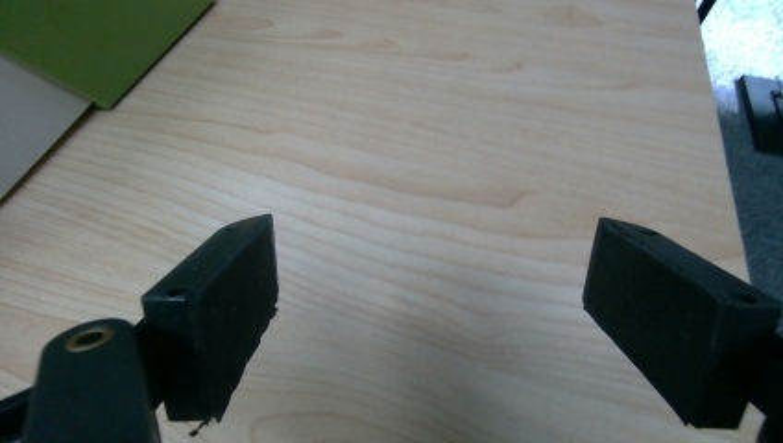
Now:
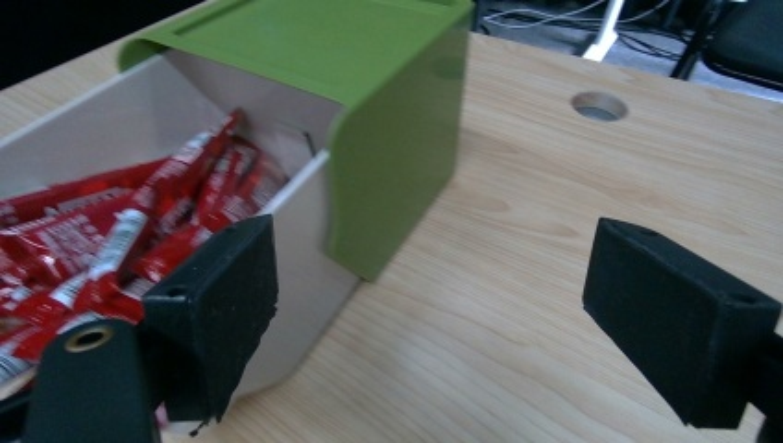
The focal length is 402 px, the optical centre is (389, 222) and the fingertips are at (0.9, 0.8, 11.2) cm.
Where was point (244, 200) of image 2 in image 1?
out of view
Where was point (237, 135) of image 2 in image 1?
out of view
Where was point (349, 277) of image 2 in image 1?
[77, 104]
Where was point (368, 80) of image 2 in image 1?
out of view
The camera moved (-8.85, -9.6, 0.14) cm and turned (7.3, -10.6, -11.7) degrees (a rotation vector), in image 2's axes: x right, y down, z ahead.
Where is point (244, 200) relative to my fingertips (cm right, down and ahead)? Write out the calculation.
Match in image 1: out of view, so can't triangulate
Estimated depth: about 19.7 cm
Right of the camera = (x - centre x) * depth / focal length = (244 - 389) * 19.7 / 402 = -7.1 cm
Down from the camera = (y - centre y) * depth / focal length = (200 - 222) * 19.7 / 402 = -1.1 cm
From the fingertips = (right, down, depth) - fingertips = (-7.1, -1.1, 19.7) - (0.9, 0.8, 11.2) = (-8.0, -1.9, 8.5) cm
Between the fingers? no
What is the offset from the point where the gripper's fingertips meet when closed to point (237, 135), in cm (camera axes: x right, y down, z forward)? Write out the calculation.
Match in image 1: out of view, so can't triangulate
Estimated depth: about 26.2 cm
Right of the camera = (x - centre x) * depth / focal length = (237 - 389) * 26.2 / 402 = -9.9 cm
Down from the camera = (y - centre y) * depth / focal length = (135 - 222) * 26.2 / 402 = -5.7 cm
From the fingertips = (right, down, depth) - fingertips = (-9.9, -5.7, 26.2) - (0.9, 0.8, 11.2) = (-10.8, -6.5, 15.0) cm
Between the fingers? no
